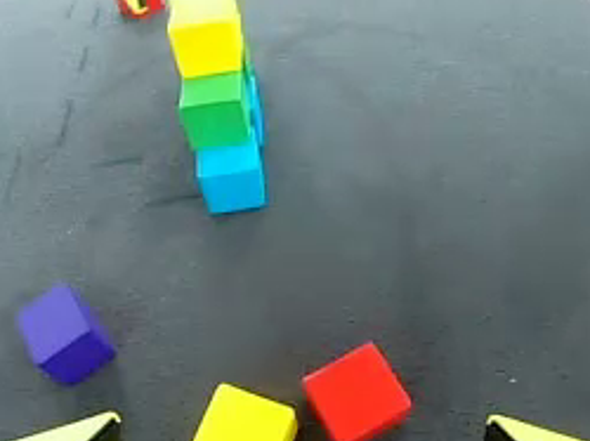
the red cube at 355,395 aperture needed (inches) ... 1.3
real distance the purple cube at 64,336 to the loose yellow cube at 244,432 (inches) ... 3.5
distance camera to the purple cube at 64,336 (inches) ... 7.7
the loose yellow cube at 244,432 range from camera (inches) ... 6.8
